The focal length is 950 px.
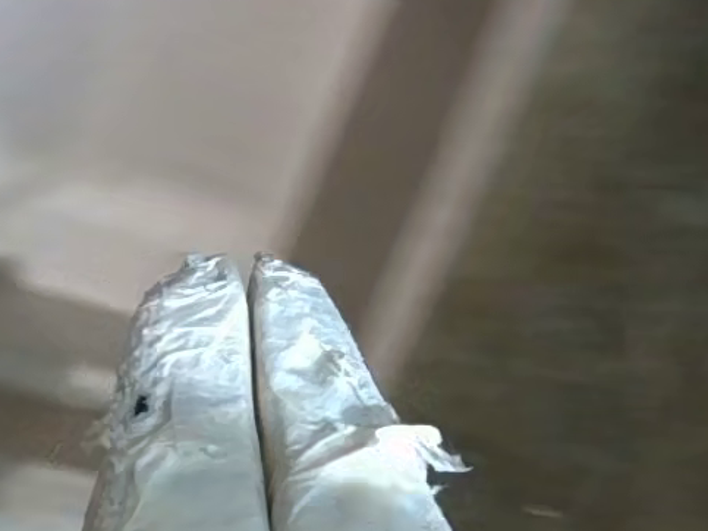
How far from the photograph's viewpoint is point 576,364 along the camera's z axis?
1.703 feet

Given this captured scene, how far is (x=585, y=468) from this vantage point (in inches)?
19.65

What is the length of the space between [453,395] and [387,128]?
172 mm

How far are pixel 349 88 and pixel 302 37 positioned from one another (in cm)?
3.8

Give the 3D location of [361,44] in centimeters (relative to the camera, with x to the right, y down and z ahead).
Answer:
(0.2, -12.1, 54.6)

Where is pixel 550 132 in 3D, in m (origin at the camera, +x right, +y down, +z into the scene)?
(0.108, -0.074, 0.578)

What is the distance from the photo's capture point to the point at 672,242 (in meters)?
0.498

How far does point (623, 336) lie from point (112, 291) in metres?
0.266

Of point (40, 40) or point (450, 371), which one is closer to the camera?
point (40, 40)

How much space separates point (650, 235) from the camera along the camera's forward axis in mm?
510

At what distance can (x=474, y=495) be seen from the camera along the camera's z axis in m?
0.546

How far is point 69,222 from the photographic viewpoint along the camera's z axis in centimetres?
49.6

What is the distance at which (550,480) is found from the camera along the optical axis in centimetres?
51.2

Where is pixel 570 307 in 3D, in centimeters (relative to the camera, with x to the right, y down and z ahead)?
(11.1, 2.3, 53.3)

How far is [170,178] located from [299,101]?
0.086 m

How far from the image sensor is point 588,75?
56.9 centimetres

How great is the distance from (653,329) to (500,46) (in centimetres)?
15.5

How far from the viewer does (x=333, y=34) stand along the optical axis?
1.793ft

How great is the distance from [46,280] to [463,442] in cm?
25.6
